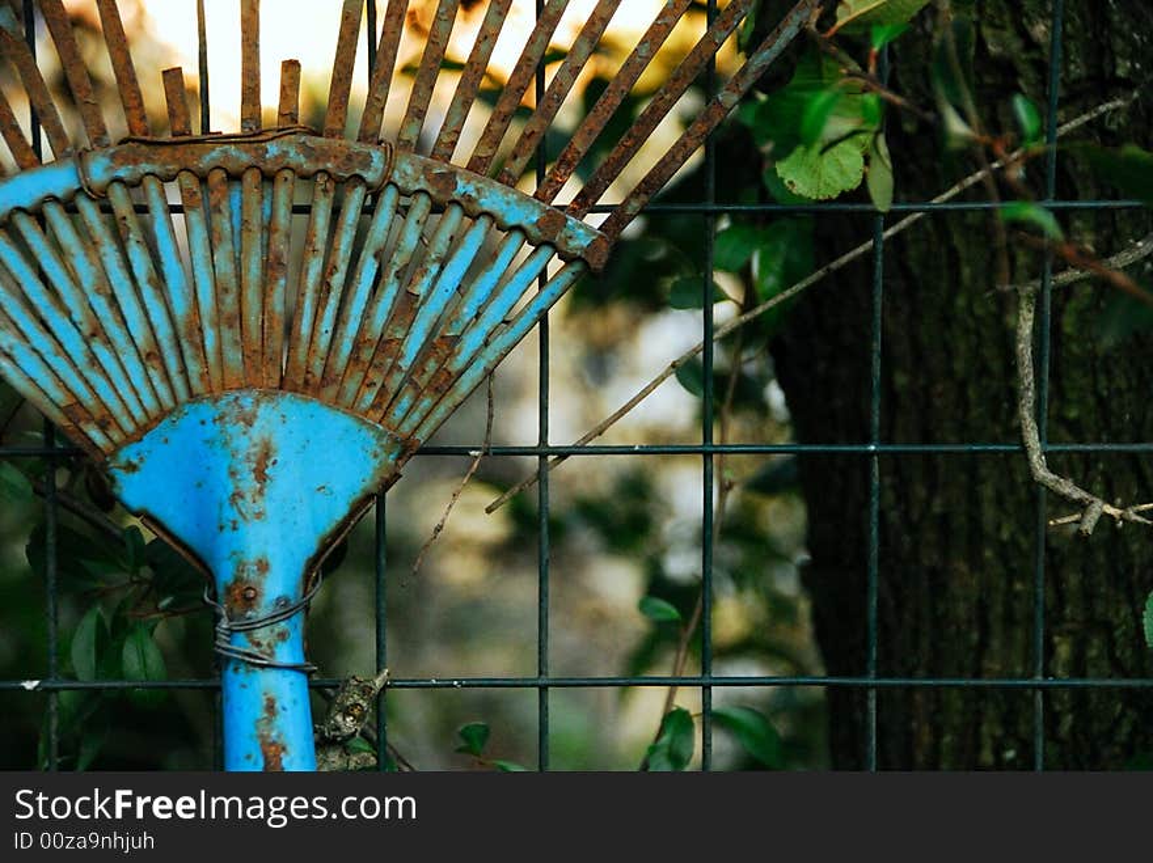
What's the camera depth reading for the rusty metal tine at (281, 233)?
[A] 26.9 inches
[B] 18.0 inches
A

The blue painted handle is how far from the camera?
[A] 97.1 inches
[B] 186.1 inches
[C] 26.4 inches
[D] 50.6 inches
C

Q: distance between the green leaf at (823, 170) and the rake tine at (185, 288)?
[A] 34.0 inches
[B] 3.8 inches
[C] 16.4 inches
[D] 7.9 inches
D

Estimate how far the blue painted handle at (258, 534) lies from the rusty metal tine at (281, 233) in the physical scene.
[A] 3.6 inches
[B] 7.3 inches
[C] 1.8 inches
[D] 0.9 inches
A

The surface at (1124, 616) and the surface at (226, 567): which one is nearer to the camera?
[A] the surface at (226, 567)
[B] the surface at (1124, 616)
A

